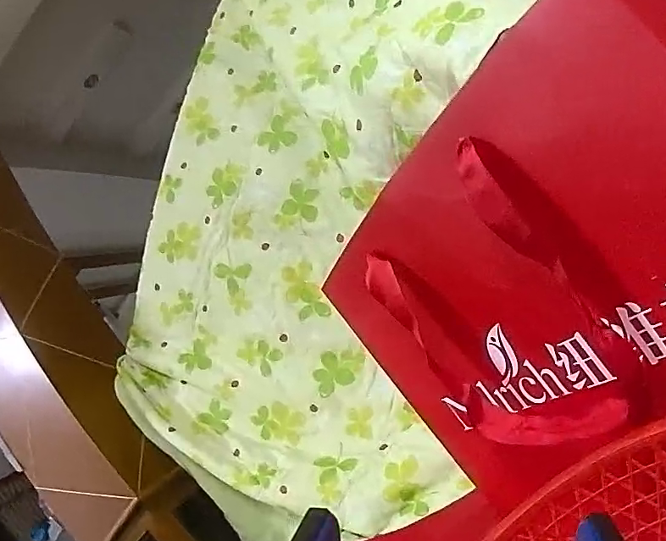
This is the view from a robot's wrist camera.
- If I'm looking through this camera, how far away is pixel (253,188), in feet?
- 4 ft
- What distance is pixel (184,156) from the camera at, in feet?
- 4 ft
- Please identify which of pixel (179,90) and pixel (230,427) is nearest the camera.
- Pixel (230,427)
